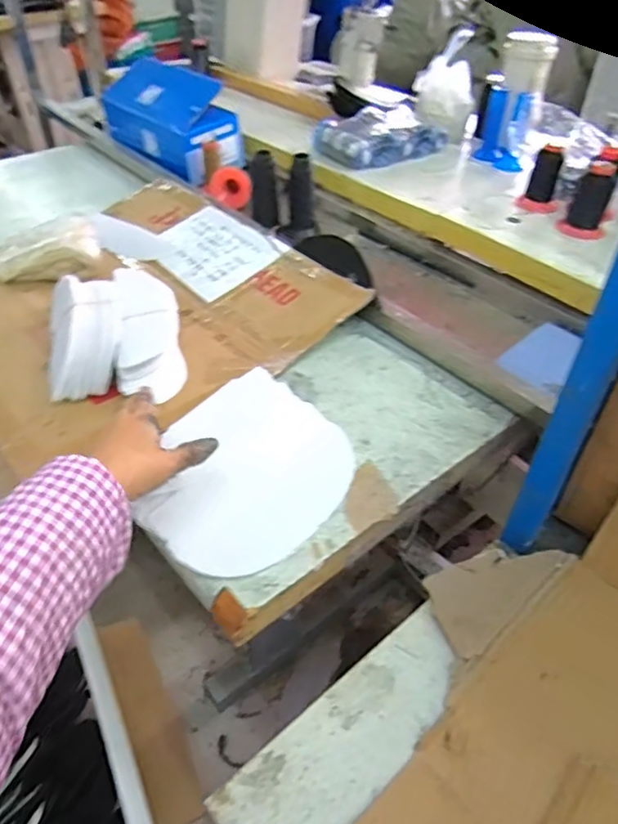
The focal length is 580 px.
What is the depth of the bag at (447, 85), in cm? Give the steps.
Edge pixels: (454, 32), (456, 143)
Physical span ≈ 22.1 cm
Span in the image = √((456 − 454)² + (143 − 32)²) = 111 px
Depth = focal length × physical span / span in the image = 580 × 22.1 / 111 = 115.5 cm
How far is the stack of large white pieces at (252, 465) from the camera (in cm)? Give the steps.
Edge pixels: (313, 405), (170, 555)
Physical span ≈ 21.3 cm
Span in the image = √((313 − 170)² + (555 − 405)²) = 207 px
Depth = focal length × physical span / span in the image = 580 × 21.3 / 207 = 59.7 cm
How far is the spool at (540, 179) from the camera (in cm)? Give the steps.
Edge pixels: (547, 144), (535, 213)
Physical span ≈ 10.8 cm
Span in the image = √((547 − 535)² + (213 − 144)²) = 70 px
Depth = focal length × physical span / span in the image = 580 × 10.8 / 70 = 89.5 cm
